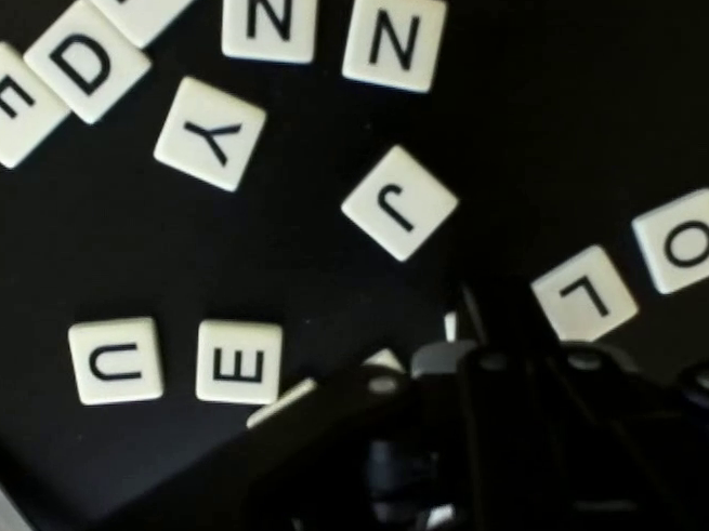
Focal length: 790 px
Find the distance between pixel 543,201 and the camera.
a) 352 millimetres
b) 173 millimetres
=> b) 173 millimetres
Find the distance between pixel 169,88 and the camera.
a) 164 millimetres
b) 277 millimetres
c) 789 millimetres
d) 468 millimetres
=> a) 164 millimetres
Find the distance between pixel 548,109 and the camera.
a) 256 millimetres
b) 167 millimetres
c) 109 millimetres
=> b) 167 millimetres
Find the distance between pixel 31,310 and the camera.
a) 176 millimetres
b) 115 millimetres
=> a) 176 millimetres
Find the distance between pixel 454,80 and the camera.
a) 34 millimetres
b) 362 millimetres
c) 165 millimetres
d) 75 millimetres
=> c) 165 millimetres
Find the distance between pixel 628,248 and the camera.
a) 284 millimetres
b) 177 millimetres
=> b) 177 millimetres
